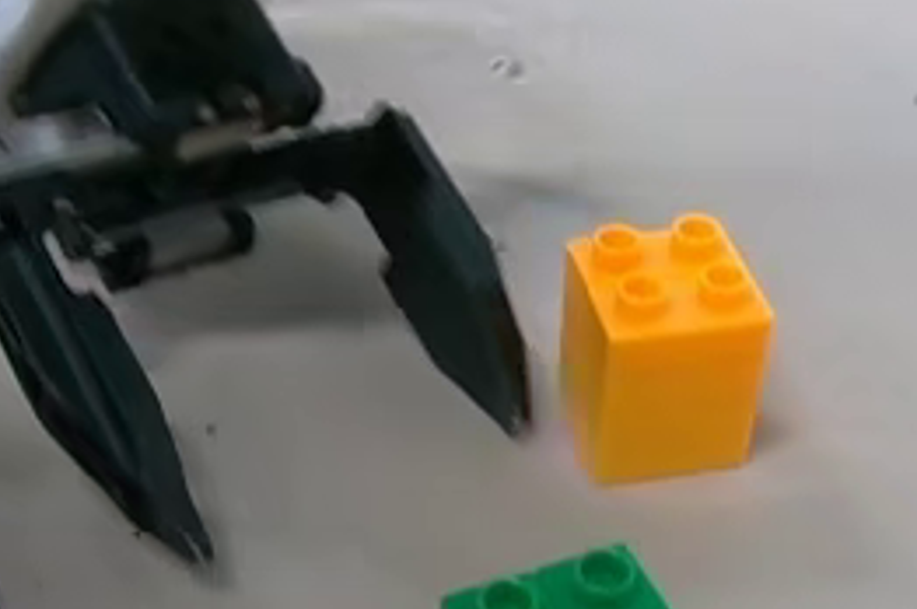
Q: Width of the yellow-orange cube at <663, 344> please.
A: 3.9 cm.
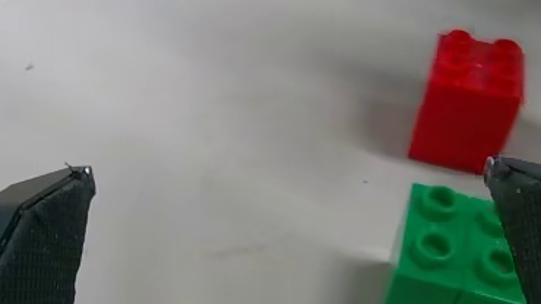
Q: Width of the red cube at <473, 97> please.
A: 3.0 cm.
